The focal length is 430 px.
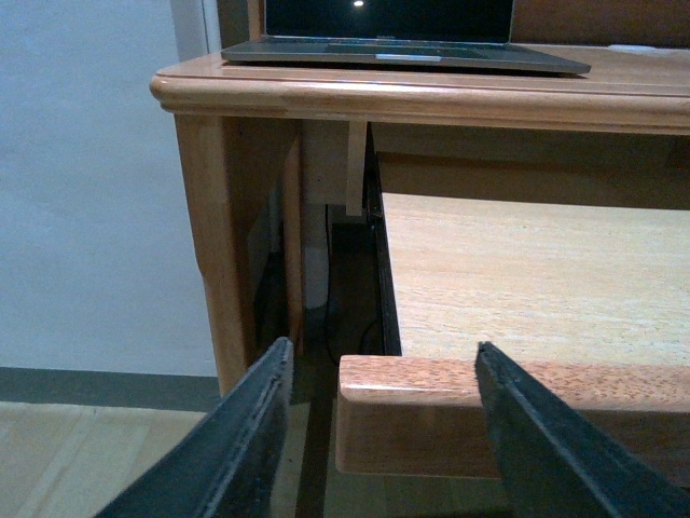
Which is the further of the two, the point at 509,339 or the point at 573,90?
the point at 573,90

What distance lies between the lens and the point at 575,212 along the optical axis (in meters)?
0.320

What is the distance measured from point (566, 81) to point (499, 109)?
7.3 centimetres

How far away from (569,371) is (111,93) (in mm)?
631

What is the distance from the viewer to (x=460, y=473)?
0.162 meters

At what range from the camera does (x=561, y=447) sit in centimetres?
6.9

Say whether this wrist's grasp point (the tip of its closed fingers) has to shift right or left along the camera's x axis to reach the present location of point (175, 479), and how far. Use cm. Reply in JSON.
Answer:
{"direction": "left", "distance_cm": 3.3}

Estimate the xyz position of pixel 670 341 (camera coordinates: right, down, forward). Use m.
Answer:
(0.150, 0.035, 0.196)

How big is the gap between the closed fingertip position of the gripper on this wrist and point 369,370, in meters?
0.052

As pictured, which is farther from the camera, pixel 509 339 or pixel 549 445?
pixel 509 339

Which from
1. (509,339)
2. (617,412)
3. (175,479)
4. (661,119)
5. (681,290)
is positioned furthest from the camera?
(661,119)

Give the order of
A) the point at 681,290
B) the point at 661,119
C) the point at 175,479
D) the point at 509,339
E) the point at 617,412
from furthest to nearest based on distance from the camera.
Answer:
the point at 661,119 → the point at 681,290 → the point at 509,339 → the point at 617,412 → the point at 175,479

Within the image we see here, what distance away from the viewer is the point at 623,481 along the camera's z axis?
0.062 m

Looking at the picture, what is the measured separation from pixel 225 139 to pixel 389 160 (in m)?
0.148

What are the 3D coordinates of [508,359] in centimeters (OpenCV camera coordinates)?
(3.5, 2.0, 9.1)

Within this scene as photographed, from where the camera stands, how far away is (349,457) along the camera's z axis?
159 millimetres

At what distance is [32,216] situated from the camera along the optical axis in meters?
0.662

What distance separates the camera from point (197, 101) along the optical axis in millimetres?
291

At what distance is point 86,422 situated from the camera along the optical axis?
0.857 metres

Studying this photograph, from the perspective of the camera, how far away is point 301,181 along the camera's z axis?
0.816 metres

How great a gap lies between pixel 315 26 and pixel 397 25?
0.317 feet

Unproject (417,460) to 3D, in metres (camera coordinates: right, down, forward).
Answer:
(0.027, 0.072, 0.159)

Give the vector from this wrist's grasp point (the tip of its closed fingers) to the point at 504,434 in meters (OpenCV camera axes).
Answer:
(0.024, 0.013, -0.014)

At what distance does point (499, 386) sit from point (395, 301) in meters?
0.128

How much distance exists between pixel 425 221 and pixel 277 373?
0.746 feet

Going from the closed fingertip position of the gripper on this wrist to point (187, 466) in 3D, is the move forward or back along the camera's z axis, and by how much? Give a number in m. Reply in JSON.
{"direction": "back", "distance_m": 0.039}

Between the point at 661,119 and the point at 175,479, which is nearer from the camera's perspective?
the point at 175,479
